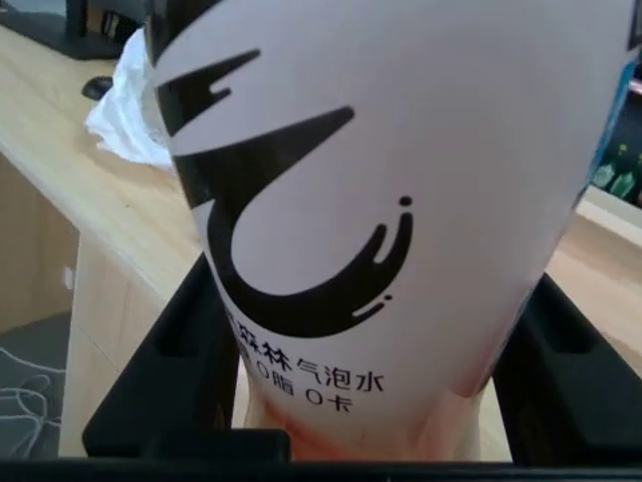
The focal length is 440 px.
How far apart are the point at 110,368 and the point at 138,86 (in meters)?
0.40

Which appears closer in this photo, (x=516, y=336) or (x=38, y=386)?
(x=516, y=336)

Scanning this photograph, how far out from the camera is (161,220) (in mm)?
508

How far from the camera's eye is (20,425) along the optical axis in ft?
3.85

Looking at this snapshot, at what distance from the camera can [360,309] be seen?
65 millimetres

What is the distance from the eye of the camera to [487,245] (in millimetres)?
60

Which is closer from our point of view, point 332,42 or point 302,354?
point 332,42

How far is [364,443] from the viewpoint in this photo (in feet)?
0.27

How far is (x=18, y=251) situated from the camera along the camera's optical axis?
1239 mm

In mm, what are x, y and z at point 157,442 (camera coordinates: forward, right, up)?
(62, -23, -29)

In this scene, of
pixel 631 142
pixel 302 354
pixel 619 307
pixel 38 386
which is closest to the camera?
pixel 302 354

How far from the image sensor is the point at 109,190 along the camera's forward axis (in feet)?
1.71

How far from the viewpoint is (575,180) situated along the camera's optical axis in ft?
0.20

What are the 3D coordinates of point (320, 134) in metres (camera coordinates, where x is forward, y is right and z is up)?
(0.053, 0.000, 0.013)

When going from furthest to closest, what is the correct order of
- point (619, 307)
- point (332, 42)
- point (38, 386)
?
point (38, 386) > point (619, 307) > point (332, 42)

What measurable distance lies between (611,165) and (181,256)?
1.83 metres

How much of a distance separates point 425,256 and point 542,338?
0.126 ft

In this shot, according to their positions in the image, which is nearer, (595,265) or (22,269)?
(595,265)

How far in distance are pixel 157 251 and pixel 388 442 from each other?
0.43 metres

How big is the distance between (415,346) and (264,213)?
31mm

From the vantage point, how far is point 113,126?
584 mm

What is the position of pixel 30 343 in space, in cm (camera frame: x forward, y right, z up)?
(136.0, -90.4, -31.9)
